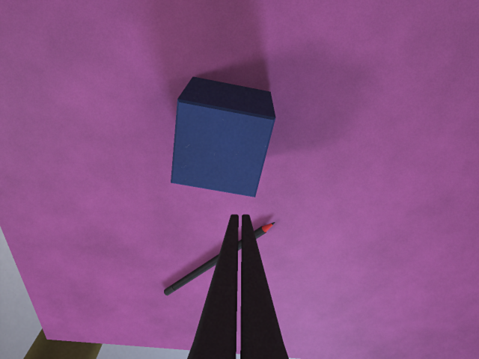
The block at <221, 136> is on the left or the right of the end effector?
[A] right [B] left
B
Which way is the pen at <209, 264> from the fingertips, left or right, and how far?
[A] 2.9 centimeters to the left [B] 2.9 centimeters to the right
A
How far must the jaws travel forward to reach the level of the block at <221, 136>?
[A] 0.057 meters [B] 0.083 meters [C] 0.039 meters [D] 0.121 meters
B
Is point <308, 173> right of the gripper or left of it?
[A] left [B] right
B
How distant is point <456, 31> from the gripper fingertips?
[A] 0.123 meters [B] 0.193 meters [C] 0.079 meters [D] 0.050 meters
B
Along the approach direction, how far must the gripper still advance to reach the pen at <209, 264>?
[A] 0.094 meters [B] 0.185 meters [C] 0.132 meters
C
